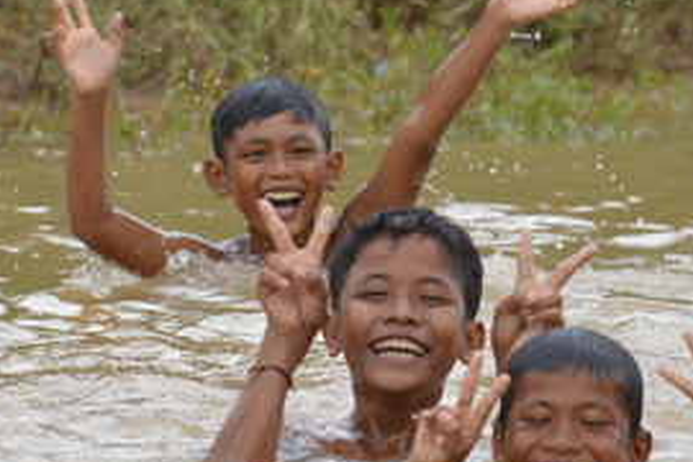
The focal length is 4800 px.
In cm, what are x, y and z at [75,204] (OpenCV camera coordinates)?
(-88, -9, 1560)

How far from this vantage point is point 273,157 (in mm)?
15787

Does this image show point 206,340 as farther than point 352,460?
Yes

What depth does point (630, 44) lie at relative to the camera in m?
29.2

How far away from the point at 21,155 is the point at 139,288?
6.89 m

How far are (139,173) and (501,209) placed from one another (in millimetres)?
2689

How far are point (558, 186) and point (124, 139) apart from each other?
3.39 metres

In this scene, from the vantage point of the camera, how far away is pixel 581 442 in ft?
33.5

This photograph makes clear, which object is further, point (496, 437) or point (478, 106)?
point (478, 106)

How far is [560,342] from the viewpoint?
10.3m

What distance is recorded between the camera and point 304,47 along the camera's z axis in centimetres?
2662

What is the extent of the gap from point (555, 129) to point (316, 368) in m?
10.8

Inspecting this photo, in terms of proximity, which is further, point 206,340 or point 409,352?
point 206,340

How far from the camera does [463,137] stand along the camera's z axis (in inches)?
967

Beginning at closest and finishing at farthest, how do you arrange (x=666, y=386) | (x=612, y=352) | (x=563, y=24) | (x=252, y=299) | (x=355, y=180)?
(x=612, y=352) < (x=666, y=386) < (x=252, y=299) < (x=355, y=180) < (x=563, y=24)

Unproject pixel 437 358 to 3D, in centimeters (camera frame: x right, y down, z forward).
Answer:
(21, 29, 1091)

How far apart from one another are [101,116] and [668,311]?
203 centimetres

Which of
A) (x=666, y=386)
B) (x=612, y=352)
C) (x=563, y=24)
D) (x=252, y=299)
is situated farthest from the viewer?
(x=563, y=24)

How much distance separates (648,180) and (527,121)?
3365mm

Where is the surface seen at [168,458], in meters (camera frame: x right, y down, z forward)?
(-0.41, 0.52, 11.07)

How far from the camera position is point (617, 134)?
980 inches

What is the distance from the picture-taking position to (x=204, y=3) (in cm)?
2705

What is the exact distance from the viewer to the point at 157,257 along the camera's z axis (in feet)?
54.3
